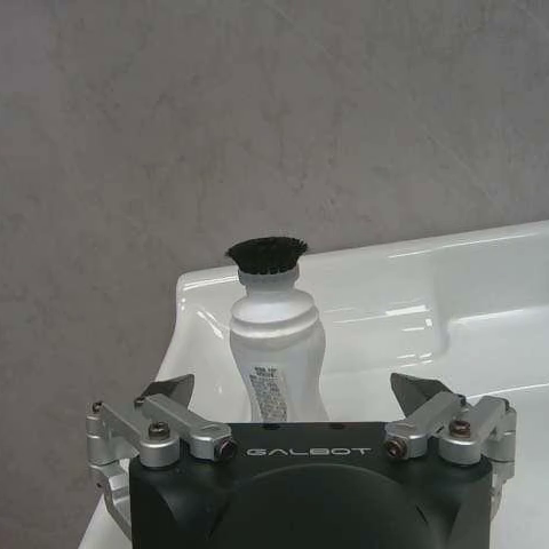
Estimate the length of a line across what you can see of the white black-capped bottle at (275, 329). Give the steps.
Physical size ≈ 4.1 cm
Opposite edges: (228, 331), (322, 328)
Size in the image = √((322 − 228)² + (331 − 328)²) = 94 px
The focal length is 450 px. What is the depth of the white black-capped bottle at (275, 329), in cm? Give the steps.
Distance from the camera = focal length × physical size ÷ size in the image = 450 × 4.1 ÷ 94 = 19.6 cm
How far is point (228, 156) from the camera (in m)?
0.369
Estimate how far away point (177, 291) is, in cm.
38.7
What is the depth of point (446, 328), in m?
0.370
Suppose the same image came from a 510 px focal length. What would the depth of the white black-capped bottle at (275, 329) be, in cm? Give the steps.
Distance from the camera = focal length × physical size ÷ size in the image = 510 × 4.1 ÷ 94 = 22.2 cm
